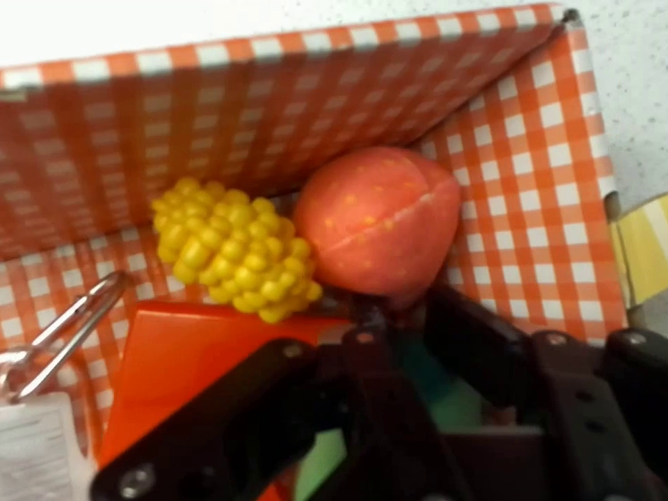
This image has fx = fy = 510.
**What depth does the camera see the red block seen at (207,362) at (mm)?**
From the viewpoint of this photo, the red block seen at (207,362) is 153mm away.

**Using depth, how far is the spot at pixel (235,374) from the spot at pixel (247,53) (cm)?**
The straight-line distance between the spot at pixel (235,374) and the spot at pixel (247,53) is 6.5cm.

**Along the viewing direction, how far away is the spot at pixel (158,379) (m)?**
The spot at pixel (158,379) lies at roughly 0.151m from the camera.

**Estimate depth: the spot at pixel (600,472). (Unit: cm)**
In camera coordinates, the spot at pixel (600,472) has a depth of 7.7cm.

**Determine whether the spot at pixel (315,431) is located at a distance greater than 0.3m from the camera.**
no

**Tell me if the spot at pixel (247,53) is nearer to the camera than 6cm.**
no

